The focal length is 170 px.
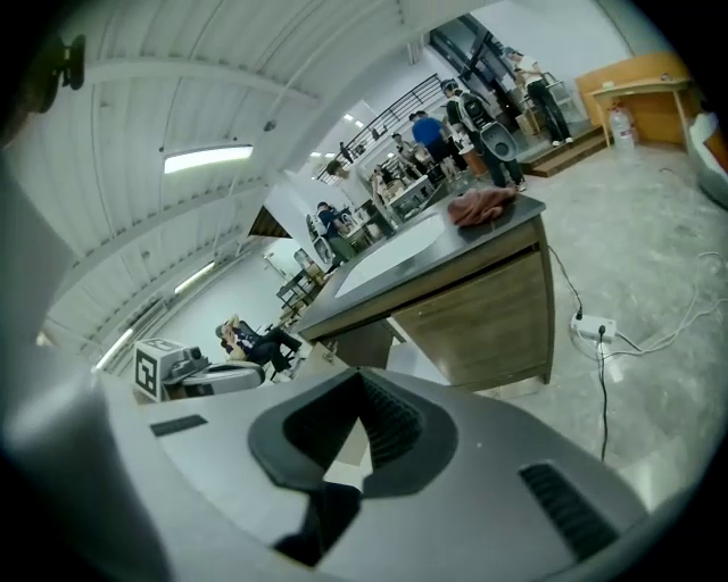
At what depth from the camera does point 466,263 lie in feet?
0.999

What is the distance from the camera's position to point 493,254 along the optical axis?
0.277m

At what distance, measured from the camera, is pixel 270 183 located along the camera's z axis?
3108 millimetres

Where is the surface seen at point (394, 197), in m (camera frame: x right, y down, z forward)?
(0.516, -1.417, 2.603)

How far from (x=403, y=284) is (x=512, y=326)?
317 millimetres

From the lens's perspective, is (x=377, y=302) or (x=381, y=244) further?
(x=381, y=244)

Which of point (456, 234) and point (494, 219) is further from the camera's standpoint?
point (456, 234)

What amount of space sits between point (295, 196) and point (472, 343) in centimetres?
369.2

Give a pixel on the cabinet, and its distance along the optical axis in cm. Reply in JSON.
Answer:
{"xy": [482, 312], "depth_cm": 36.0}

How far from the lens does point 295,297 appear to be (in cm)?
466.9

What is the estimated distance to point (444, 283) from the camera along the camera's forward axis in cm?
34.7

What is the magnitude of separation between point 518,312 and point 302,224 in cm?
398.4

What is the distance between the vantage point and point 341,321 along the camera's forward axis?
51.9 cm

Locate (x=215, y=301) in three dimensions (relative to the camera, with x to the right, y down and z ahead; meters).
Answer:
(-3.852, 0.466, 3.696)

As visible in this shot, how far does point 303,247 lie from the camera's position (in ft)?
13.333

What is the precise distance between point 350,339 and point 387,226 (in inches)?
21.27

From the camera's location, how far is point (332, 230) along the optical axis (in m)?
2.620

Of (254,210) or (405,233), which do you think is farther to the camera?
(254,210)
